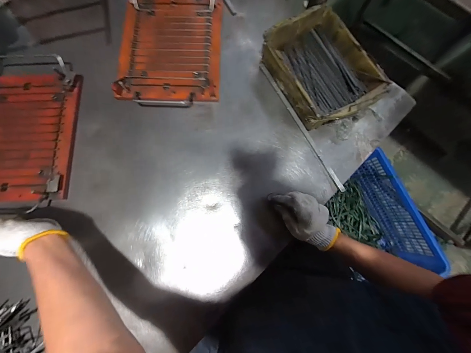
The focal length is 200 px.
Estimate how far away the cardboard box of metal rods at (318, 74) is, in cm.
46.8
